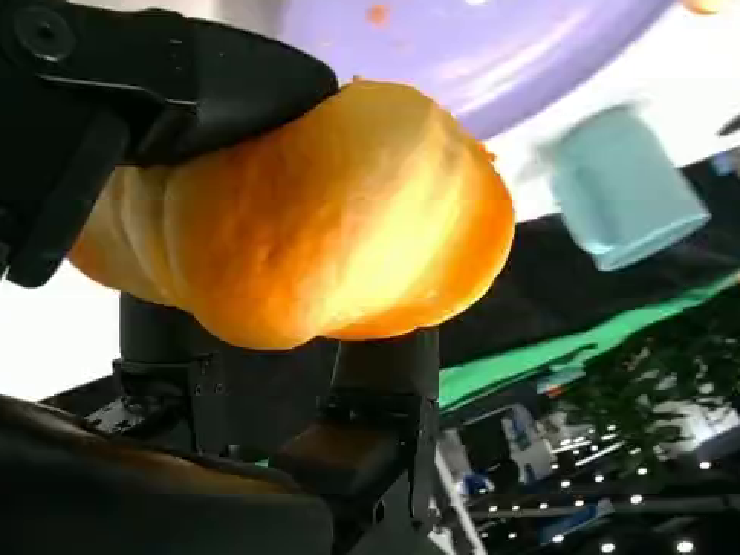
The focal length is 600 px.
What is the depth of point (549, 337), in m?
0.864
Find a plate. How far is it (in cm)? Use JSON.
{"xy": [494, 26], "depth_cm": 26.4}
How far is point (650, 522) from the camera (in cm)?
446.4
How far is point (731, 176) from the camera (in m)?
0.931
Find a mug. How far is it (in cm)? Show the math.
Pixel: (624, 187)
Edge pixels: (563, 221), (668, 158)
Span in the image = √((668 - 563)² + (221 - 158)²) = 122 px
True span ≈ 8.1 cm
Depth = focal length × true span / span in the image = 600 × 8.1 / 122 = 39.8 cm
